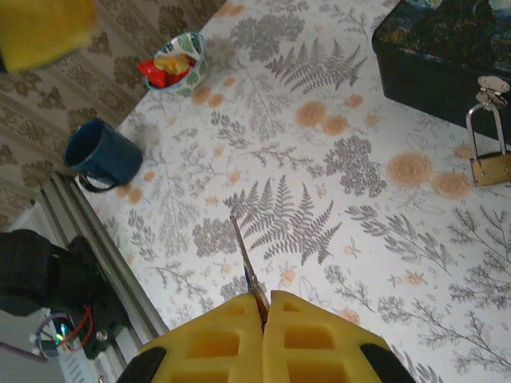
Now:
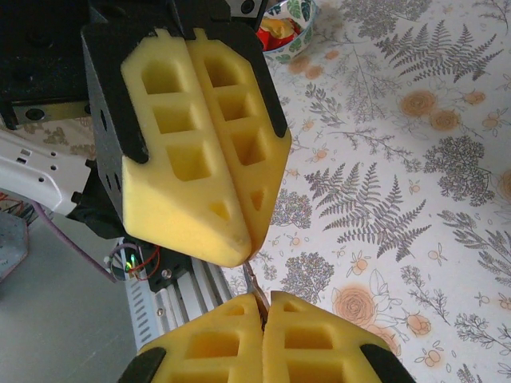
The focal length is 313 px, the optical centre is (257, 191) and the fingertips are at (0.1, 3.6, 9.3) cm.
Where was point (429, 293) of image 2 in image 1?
[351, 286]
